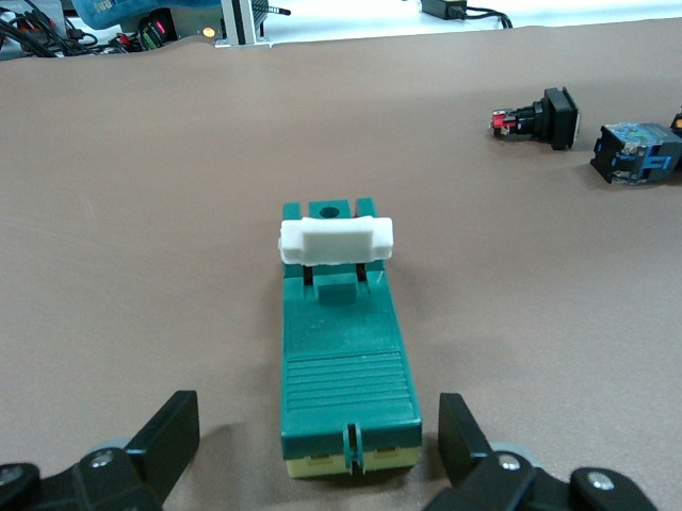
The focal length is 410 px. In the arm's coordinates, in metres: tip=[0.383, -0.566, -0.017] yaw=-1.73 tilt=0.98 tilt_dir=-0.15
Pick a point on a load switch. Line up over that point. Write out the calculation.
Load switch: at (347, 351)
Spot straight below the gripper: (318, 416)
Gap right in the picture ≈ 0.013 m
Gap up in the picture ≈ 0.004 m
Picture right, in the arm's axes = (cos(yaw), sin(yaw)) = (cos(-1.73), sin(-1.73)) = (-0.159, -0.987)
Picture up, in the arm's axes = (-sin(yaw), cos(yaw)) = (0.987, -0.159)
Move = gap right × picture right + gap up × picture up = 0.013 × (-0.159, -0.987) + 0.004 × (0.987, -0.159) = (0.002, -0.013) m
Target = tip + move = (0.383, -0.566) + (0.002, -0.013) = (0.385, -0.579) m
Distance to move = √(0.002² + (-0.013)²) = 0.013 m
Lined up to begin with (within 0.02 m)? 0.013 < 0.02, so yes
